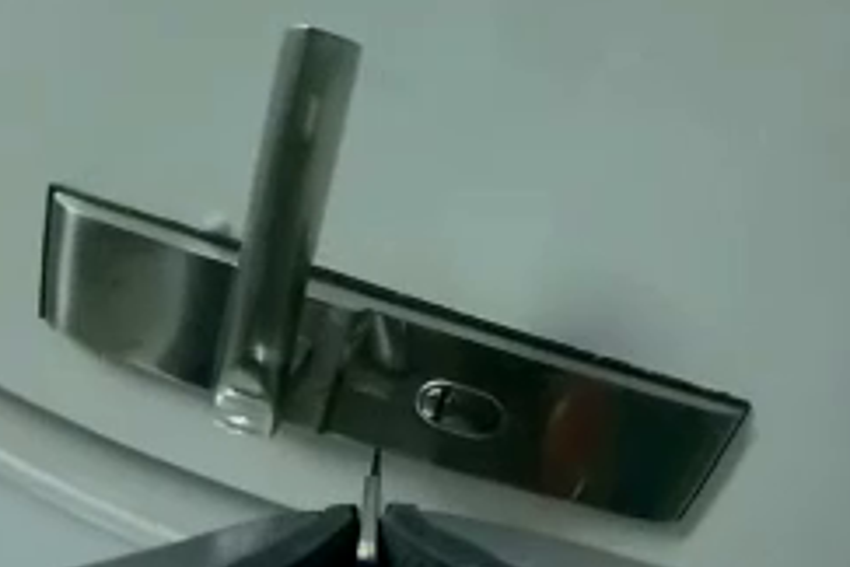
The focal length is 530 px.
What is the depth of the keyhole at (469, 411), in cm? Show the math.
True size ≈ 3.9 cm
Endpoints: (414, 398), (502, 420)
Apparent size = √((502 − 414)² + (420 − 398)²) = 91 px
Distance = focal length × true size / apparent size = 530 × 3.9 / 91 = 22.7 cm
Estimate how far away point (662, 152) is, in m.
0.187
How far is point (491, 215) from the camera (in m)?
0.202
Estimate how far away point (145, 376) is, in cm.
24.4
